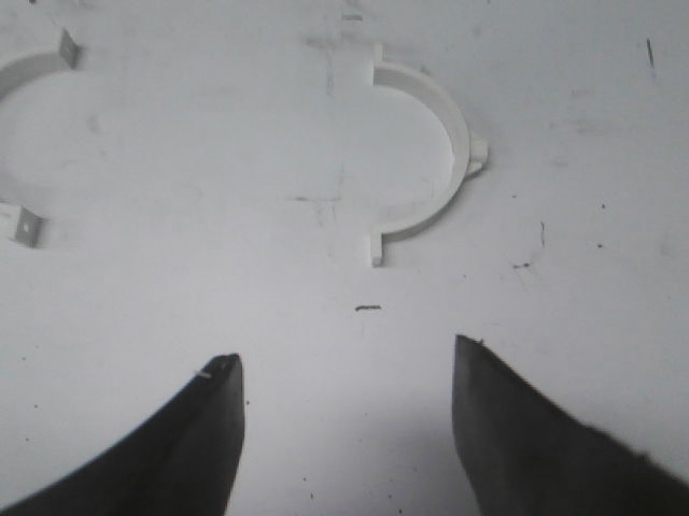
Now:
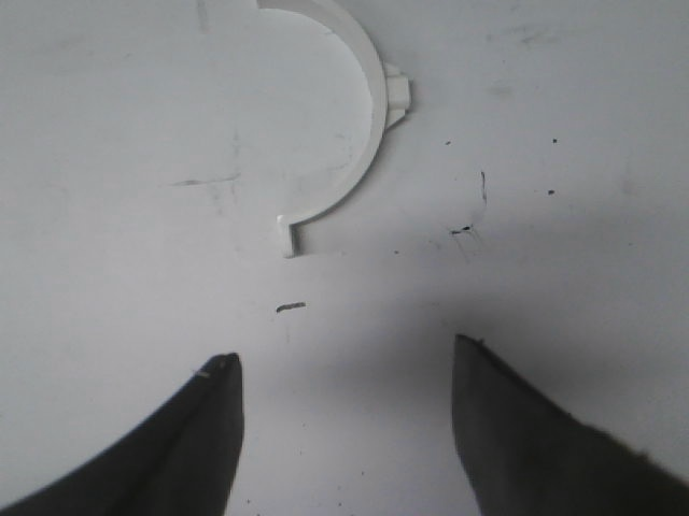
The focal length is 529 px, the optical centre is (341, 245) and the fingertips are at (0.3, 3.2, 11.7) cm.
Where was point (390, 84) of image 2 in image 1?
[473, 143]
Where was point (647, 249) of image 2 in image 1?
[684, 305]
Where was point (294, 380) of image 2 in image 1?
[362, 370]
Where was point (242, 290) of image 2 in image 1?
[329, 288]
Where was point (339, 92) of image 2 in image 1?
[428, 149]
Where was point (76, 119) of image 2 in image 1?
[217, 143]
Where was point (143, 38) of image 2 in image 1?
[280, 92]
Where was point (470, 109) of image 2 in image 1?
[534, 173]
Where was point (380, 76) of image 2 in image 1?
[465, 138]
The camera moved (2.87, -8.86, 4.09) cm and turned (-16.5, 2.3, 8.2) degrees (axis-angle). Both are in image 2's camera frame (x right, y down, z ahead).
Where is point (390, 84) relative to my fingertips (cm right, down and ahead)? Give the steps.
Match in image 1: (473, 143)
Lens distortion: small
Without the rotation = (473, 143) rotated by (16.5, -2.3, -8.2) degrees = (435, -46)
Disparity in y = -46 - 84 = -130 px
Pixels from centre = -46 - 245 = -291 px
Depth = (focal length * move down - pixels from centre * move ahead) / disparity = (529 * (-8.86) - (-291) * 4.09) / (-130) = (-4686.94 - (-1190.19)) / (-130) = -3496.75 / (-130) = 26.9 cm
Right of the camera = (x - centre x) * depth / focal length = (390 - 341) * 26.9 / 529 = 2.5 cm
Down from the camera = (y - centre y) * depth / focal length = (84 - 245) * 26.9 / 529 = -8.2 cm
From the fingertips = (right, down, depth) - fingertips = (2.5, -8.2, 26.9) - (0.3, 3.2, 11.7) = (2.2, -11.4, 15.2) cm
Between the fingers? no
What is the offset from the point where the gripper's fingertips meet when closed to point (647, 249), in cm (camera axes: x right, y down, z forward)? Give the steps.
Match in image 1: (684, 305)
Lens distortion: small
Without the rotation = (684, 305) rotated by (16.5, -2.3, -8.2) degrees = (656, 104)
Disparity in y = 104 - 249 = -145 px
Pixels from centre = 104 - 245 = -141 px
Depth = (focal length * move down - pixels from centre * move ahead) / disparity = (529 * (-8.86) - (-141) * 4.09) / (-145) = (-4686.94 - (-576.69)) / (-145) = -4110.25 / (-145) = 28.3 cm
Right of the camera ~ 16.2 cm
Down from the camera ~ 0.2 cm
From the fingertips = (right, down, depth) - fingertips = (16.2, 0.2, 28.3) - (0.3, 3.2, 11.7) = (15.9, -3.0, 16.6) cm
Between the fingers? no
